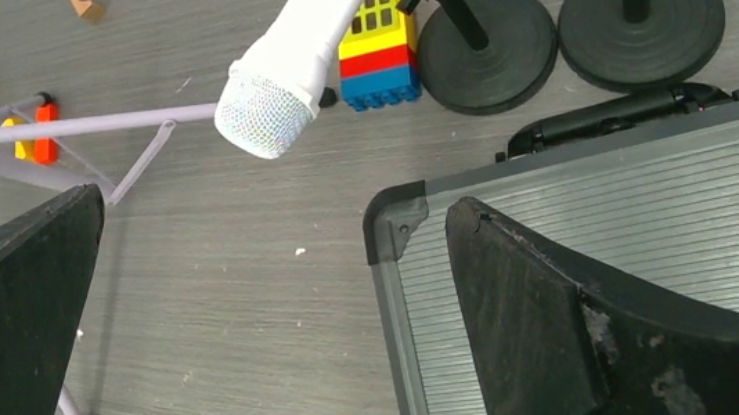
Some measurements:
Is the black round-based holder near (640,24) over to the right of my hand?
Yes.
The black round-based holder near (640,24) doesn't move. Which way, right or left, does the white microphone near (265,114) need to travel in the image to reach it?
Right.
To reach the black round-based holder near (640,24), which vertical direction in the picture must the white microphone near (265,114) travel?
Up.
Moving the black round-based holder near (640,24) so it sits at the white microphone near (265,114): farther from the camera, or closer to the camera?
Closer.
